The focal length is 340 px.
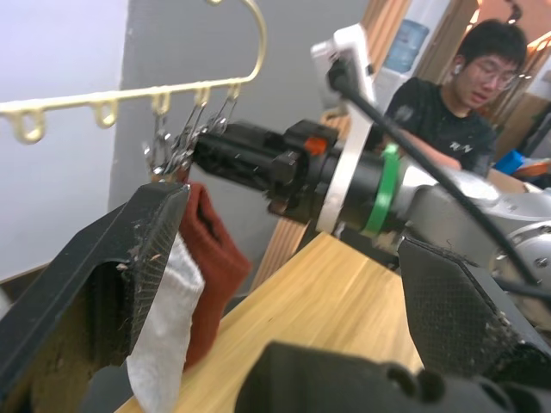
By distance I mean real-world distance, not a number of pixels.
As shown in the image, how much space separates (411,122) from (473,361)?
3.618ft

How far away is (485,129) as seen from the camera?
3.551ft

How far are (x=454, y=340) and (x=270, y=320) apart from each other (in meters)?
0.38

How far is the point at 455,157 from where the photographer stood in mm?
1071

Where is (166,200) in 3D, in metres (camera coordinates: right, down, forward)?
(-0.024, -0.002, 0.077)

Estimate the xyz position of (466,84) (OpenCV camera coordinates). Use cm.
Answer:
(58.5, -37.1, 101.6)

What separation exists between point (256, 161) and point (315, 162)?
3.5cm

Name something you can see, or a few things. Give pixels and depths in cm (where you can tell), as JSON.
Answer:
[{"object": "grey sock", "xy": [167, 318]}, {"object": "person", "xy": [456, 103], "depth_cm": 105.2}]

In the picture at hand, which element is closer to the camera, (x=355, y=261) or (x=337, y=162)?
(x=337, y=162)

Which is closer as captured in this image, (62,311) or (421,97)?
(62,311)

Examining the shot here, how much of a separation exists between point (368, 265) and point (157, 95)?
497mm

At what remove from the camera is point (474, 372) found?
0.07 meters

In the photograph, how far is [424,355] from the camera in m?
0.08

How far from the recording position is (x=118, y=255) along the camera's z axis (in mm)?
61

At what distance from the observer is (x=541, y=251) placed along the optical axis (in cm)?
16.6

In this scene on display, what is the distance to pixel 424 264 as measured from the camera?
9.0 centimetres

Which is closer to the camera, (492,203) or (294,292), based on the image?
(492,203)

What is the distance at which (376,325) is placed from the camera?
1.468 feet
